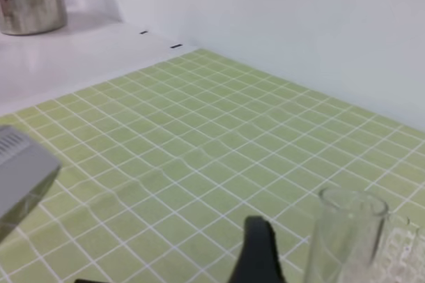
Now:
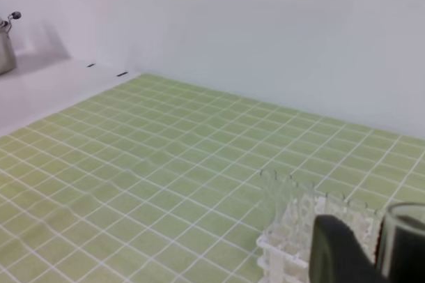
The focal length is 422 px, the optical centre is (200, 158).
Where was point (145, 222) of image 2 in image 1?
[196, 224]
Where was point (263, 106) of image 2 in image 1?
[332, 102]
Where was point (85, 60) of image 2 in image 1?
[138, 26]
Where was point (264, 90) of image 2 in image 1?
[336, 84]
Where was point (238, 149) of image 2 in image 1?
[304, 150]
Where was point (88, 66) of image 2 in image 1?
[140, 33]
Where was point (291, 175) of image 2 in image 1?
[367, 190]
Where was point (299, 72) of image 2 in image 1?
[383, 70]
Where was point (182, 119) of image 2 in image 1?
[240, 106]
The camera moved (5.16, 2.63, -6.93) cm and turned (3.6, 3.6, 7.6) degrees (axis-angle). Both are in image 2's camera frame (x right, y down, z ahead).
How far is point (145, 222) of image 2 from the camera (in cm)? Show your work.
In image 1: (196, 224)
Lens distortion: small
Without the rotation = (196, 224) rotated by (-3.6, -3.6, -7.6) degrees = (180, 253)
Parallax in x = 180 − 145 = 35 px
Pixels from centre = 180 − 200 = -20 px
Depth = (focal length × move right − pixels from centre × move ahead) ÷ parallax = (422 × 5.16 − (-20) × (-6.93)) ÷ 35 = (2177.52 − 138.6) ÷ 35 = 2038.92 ÷ 35 = 58.3 cm
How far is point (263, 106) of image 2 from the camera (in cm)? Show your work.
In image 1: (332, 102)
Lens distortion: small
Without the rotation = (332, 102) rotated by (-3.6, -3.6, -7.6) degrees = (296, 115)
Parallax in x = 296 − 263 = 33 px
Pixels from centre = 296 − 200 = 96 px
Depth = (focal length × move right − pixels from centre × move ahead) ÷ parallax = (422 × 5.16 − 96 × (-6.93)) ÷ 33 = (2177.52 − (-665.28)) ÷ 33 = 2842.8 ÷ 33 = 86.1 cm
